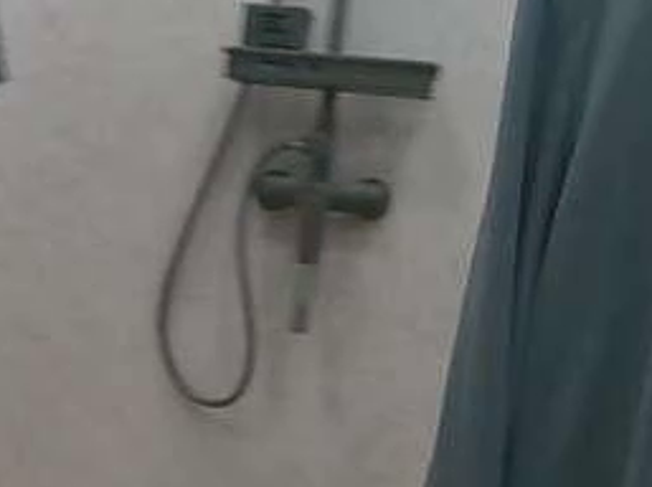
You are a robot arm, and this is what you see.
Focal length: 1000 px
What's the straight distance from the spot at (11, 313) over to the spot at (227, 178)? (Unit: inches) The distance is about 15.8 inches.
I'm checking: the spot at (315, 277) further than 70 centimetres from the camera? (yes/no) Yes
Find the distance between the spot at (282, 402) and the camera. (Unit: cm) That's 147.7 centimetres.
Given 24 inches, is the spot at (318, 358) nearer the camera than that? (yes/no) No
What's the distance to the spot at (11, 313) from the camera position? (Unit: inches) Around 59.5 inches.
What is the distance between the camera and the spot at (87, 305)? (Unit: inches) The camera is 58.9 inches from the spot at (87, 305).
